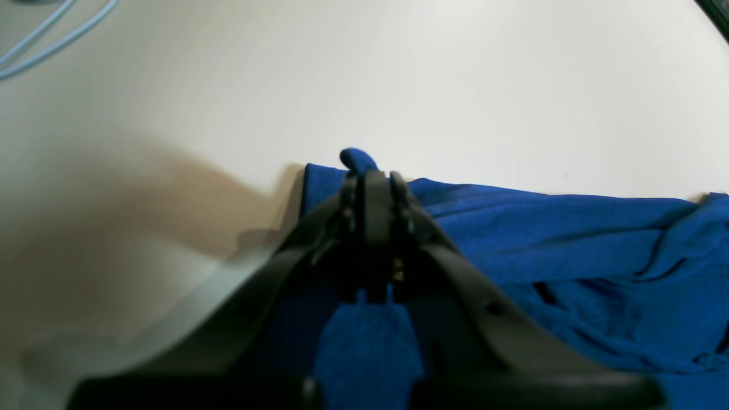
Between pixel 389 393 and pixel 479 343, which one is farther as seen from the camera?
pixel 389 393

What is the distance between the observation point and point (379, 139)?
21.5cm

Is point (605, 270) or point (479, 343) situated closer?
point (479, 343)

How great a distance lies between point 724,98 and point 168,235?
1.724 ft

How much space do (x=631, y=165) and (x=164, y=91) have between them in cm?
36.4

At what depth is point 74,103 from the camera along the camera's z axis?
17.6cm

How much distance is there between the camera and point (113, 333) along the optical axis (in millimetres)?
162

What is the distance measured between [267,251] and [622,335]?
0.250m

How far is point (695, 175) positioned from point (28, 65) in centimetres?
51.6

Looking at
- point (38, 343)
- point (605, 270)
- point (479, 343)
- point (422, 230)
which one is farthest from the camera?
point (605, 270)

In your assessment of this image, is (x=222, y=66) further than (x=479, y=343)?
Yes

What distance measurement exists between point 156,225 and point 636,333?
0.324 m

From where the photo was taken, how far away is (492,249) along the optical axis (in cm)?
20.3

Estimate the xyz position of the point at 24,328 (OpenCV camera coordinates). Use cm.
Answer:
(-17.7, 6.2, 15.4)

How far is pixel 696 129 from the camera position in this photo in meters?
0.297

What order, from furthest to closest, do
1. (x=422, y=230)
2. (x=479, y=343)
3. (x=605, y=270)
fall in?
(x=605, y=270) → (x=422, y=230) → (x=479, y=343)

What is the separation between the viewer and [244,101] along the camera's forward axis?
0.198m

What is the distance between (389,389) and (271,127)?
174 millimetres

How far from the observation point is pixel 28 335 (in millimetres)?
154

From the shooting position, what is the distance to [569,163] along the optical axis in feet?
0.820

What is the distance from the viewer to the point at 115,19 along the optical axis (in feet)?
0.623

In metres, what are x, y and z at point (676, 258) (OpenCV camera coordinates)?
(0.230, 0.037, 0.229)

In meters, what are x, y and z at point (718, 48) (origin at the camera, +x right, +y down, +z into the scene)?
(0.385, -0.177, 0.331)
